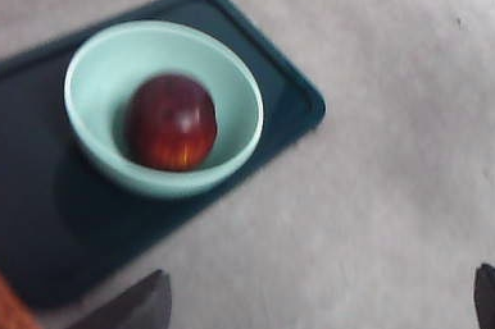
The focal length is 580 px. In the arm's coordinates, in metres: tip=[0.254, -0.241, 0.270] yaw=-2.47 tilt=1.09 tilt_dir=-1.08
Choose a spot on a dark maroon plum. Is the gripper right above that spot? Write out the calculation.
Dark maroon plum: at (172, 122)
Going straight down, the gripper lands: below the image
Error right in the image ≈ -0.040 m
Error up in the image ≈ 0.185 m
Image right, in the arm's axes = (cos(yaw), sin(yaw)) = (cos(-2.47), sin(-2.47)) = (-0.783, -0.622)
Image up, in the arm's axes = (-sin(yaw), cos(yaw)) = (0.622, -0.783)
Move = error right × image right + error up × image up = -0.040 × (-0.783, -0.622) + 0.185 × (0.622, -0.783) = (0.146, -0.120) m
New position = tip + move = (0.254, -0.241) + (0.146, -0.120) = (0.400, -0.361) m
Length of the move = √(0.146² + (-0.120)²) = 0.189 m
Lined up (within 0.02 m)? 0.189 ≥ 0.02, so no
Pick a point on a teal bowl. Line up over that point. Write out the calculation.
Teal bowl: at (108, 72)
Going straight down, the gripper lands: below the image
Error right in the image ≈ -0.088 m
Error up in the image ≈ 0.233 m
Image right, in the arm's axes = (cos(yaw), sin(yaw)) = (cos(-2.47), sin(-2.47)) = (-0.783, -0.622)
Image up, in the arm's axes = (-sin(yaw), cos(yaw)) = (0.622, -0.783)
Move = error right × image right + error up × image up = -0.088 × (-0.783, -0.622) + 0.233 × (0.622, -0.783) = (0.214, -0.128) m
New position = tip + move = (0.254, -0.241) + (0.214, -0.128) = (0.468, -0.369) m
Length of the move = √(0.214² + (-0.128)²) = 0.249 m
Lined up already (within 0.02 m)? 0.249 ≥ 0.02, so no
